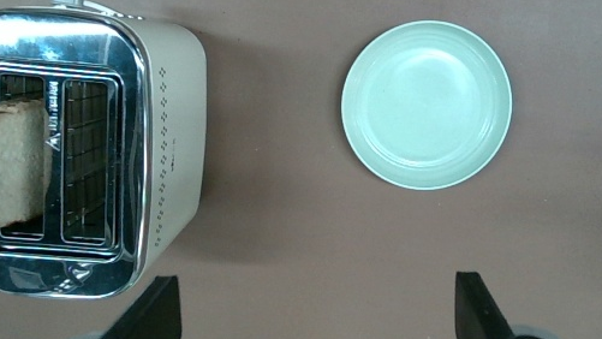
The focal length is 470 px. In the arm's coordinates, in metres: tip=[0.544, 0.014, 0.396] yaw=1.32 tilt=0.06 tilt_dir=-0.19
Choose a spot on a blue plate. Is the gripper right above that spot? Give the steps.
Blue plate: at (427, 90)
Where the gripper would land: (339, 114)
Gap right in the picture ≈ 0.105 m
Gap up in the picture ≈ 0.023 m
Picture right, in the arm's axes = (cos(yaw), sin(yaw)) = (cos(1.32), sin(1.32)) = (0.248, 0.969)
Picture up, in the arm's axes = (-sin(yaw), cos(yaw)) = (-0.969, 0.248)
Move = gap right × picture right + gap up × picture up = 0.105 × (0.248, 0.969) + 0.023 × (-0.969, 0.248) = (0.004, 0.107) m
Target = tip + move = (0.544, 0.014) + (0.004, 0.107) = (0.548, 0.121) m
Distance to move = √(0.004² + 0.107²) = 0.107 m
Lined up (within 0.02 m)? 0.107 ≥ 0.02, so no
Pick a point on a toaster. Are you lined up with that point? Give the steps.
Toaster: at (120, 79)
Where the gripper would land: (339, 114)
Gap right in the picture ≈ -0.174 m
Gap up in the picture ≈ 0.058 m
Picture right, in the arm's axes = (cos(yaw), sin(yaw)) = (cos(1.32), sin(1.32)) = (0.248, 0.969)
Picture up, in the arm's axes = (-sin(yaw), cos(yaw)) = (-0.969, 0.248)
Move = gap right × picture right + gap up × picture up = -0.174 × (0.248, 0.969) + 0.058 × (-0.969, 0.248) = (-0.099, -0.154) m
Target = tip + move = (0.544, 0.014) + (-0.099, -0.154) = (0.445, -0.140) m
Distance to move = √((-0.099)² + (-0.154)²) = 0.183 m
Lined up (within 0.02 m)? 0.183 ≥ 0.02, so no
